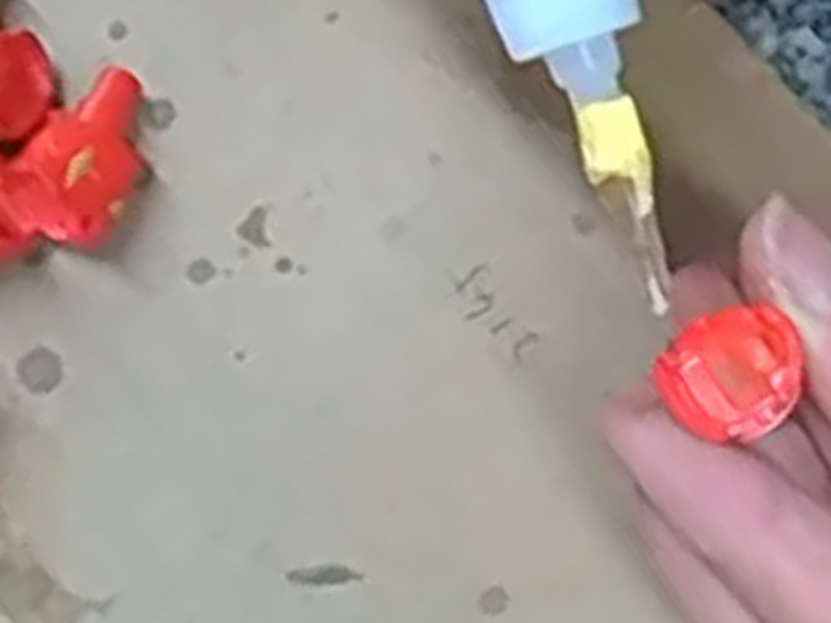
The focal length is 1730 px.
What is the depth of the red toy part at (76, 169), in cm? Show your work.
Edges: (143, 90), (18, 222)
Real span ≈ 2.7 cm
Apparent span = sqrt((143 - 18)^2 + (222 - 90)^2) = 182 px
Distance = focal length * real span / apparent span = 1730 * 2.7 / 182 = 25.7 cm
